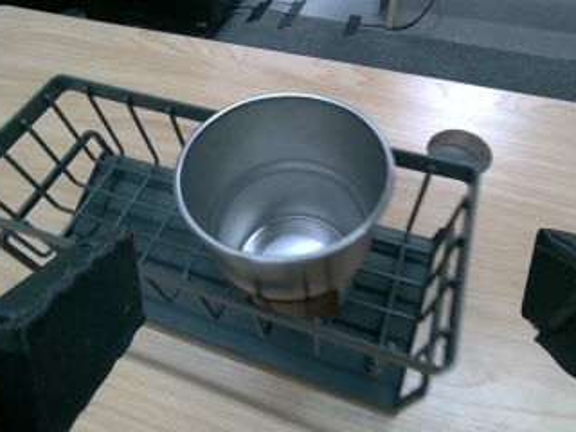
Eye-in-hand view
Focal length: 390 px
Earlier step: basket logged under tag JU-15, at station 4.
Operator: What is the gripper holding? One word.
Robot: Nothing
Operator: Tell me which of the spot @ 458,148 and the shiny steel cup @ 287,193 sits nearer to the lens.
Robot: The shiny steel cup.
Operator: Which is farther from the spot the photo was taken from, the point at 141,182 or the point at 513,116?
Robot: The point at 513,116.
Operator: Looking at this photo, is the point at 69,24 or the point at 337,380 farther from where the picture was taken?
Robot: The point at 69,24.
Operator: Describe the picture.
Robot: A shiny metal cup sits in a dark wire basket on a light wooden table, with dark gripper fingers at the left and right edges.
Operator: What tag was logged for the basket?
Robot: The basket was logged under tag JU-15.
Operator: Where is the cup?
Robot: The cup is in the dark wire basket.
